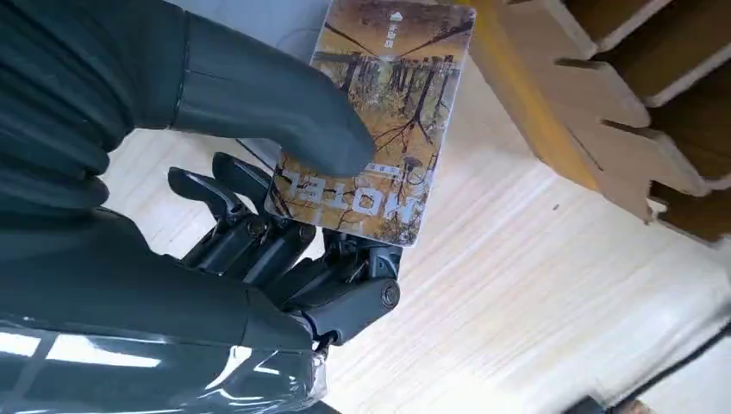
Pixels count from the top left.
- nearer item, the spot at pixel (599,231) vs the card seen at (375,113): card seen at (375,113)
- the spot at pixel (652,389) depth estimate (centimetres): 34.0
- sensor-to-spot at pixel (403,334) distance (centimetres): 26.2
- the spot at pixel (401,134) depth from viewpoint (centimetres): 11.9
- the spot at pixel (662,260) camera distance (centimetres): 28.3
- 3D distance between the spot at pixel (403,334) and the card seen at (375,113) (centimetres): 18.5
